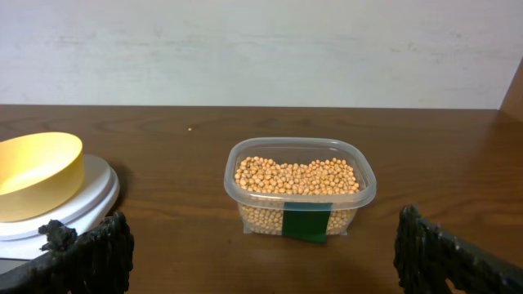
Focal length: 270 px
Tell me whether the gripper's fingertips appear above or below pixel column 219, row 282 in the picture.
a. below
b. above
b
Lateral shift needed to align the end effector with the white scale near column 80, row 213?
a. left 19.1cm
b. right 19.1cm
a
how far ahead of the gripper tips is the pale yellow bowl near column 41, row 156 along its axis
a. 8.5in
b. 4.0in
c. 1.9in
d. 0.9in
a
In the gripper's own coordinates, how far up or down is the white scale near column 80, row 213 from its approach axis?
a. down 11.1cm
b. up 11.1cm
a
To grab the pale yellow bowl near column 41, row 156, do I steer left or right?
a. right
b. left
b
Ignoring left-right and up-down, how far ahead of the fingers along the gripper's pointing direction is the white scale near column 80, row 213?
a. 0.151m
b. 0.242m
a
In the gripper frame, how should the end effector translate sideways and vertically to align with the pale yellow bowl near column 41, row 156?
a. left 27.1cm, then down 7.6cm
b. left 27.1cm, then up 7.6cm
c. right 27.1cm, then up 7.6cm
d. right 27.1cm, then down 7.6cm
a
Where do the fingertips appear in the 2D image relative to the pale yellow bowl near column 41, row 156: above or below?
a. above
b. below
b
